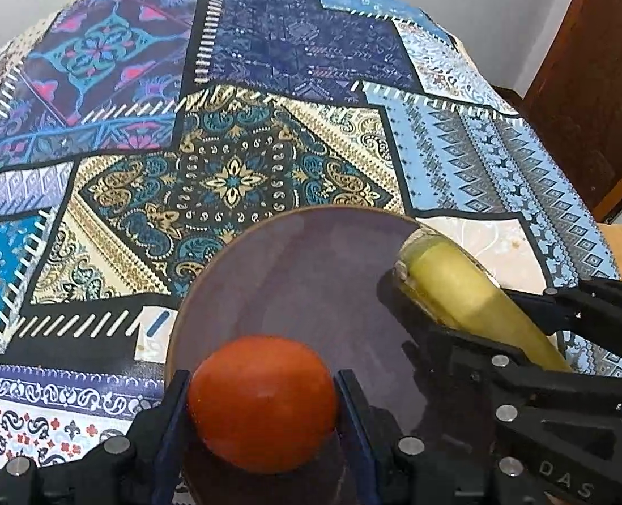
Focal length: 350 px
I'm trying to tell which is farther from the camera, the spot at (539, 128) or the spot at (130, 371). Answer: the spot at (539, 128)
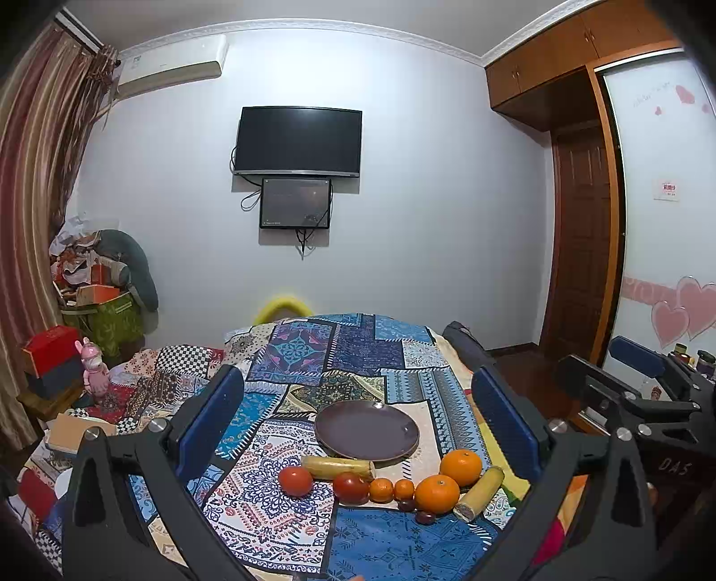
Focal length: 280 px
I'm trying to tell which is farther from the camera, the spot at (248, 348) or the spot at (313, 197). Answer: the spot at (313, 197)
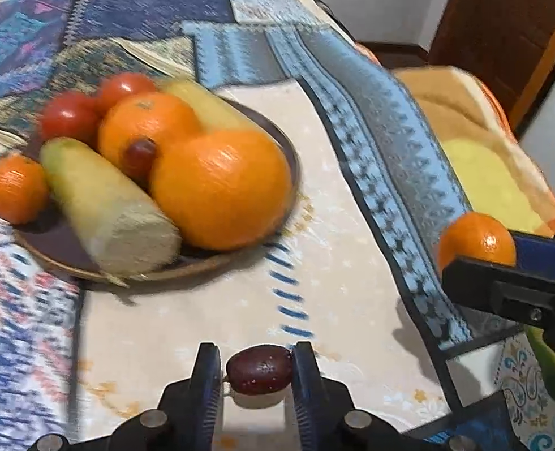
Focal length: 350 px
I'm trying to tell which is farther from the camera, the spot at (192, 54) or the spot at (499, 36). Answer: the spot at (499, 36)
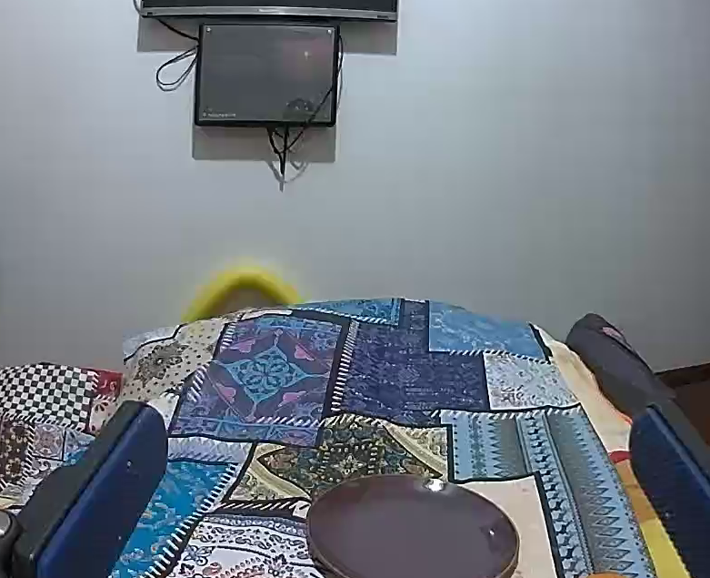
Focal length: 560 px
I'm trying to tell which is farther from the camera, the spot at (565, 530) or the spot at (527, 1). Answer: the spot at (527, 1)
